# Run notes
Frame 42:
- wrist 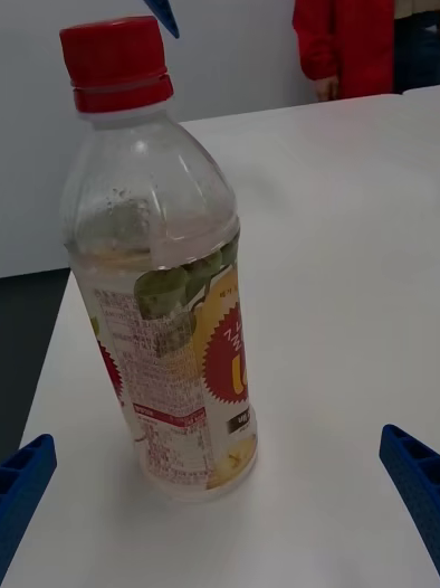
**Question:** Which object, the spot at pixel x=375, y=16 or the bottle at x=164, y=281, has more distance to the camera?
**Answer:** The spot at pixel x=375, y=16

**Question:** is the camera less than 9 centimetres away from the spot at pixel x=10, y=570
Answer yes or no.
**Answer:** No

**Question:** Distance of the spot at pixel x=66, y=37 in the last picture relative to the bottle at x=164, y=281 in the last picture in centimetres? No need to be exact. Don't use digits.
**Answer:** Seven centimetres

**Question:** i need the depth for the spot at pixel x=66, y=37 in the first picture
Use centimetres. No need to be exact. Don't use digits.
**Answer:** Twelve centimetres

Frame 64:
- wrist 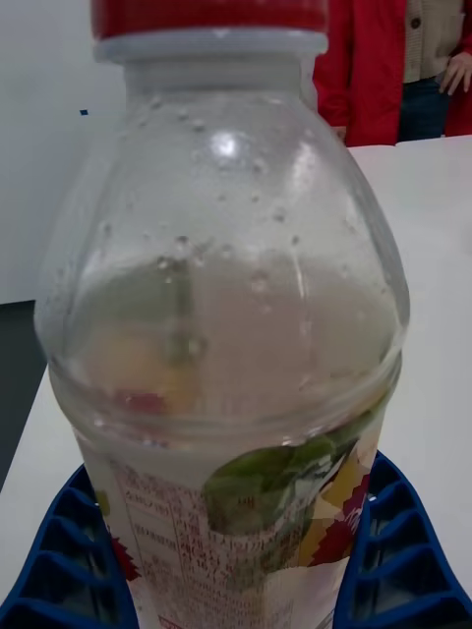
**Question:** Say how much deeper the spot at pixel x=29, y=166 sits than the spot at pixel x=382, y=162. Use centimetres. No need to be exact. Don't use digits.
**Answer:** Seventy-one centimetres

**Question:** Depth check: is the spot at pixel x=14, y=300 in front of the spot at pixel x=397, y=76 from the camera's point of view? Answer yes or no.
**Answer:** No

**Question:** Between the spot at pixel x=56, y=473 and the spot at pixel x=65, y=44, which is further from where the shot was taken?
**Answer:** The spot at pixel x=65, y=44

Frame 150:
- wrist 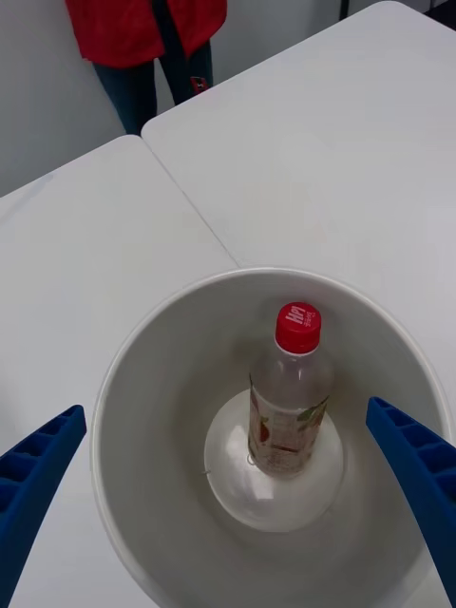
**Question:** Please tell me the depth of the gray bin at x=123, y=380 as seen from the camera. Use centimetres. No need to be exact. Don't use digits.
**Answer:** Twenty-five centimetres

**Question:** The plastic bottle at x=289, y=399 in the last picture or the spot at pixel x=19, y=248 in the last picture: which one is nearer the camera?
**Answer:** The plastic bottle at x=289, y=399 in the last picture

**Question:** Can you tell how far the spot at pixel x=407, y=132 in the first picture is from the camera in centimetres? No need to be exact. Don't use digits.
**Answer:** Seventy-one centimetres

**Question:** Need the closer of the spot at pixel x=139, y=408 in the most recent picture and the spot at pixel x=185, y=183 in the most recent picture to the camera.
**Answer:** The spot at pixel x=139, y=408 in the most recent picture

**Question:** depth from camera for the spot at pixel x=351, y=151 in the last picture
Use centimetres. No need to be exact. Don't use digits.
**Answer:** Fifty-nine centimetres

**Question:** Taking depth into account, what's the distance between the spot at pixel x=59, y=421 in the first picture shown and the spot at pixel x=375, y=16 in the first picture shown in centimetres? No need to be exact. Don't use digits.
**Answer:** One hundred twenty-six centimetres

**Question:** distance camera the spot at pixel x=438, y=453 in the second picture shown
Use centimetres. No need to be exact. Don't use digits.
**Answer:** Twenty centimetres

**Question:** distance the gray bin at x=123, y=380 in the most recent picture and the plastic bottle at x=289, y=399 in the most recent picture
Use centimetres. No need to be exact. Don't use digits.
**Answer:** Eleven centimetres

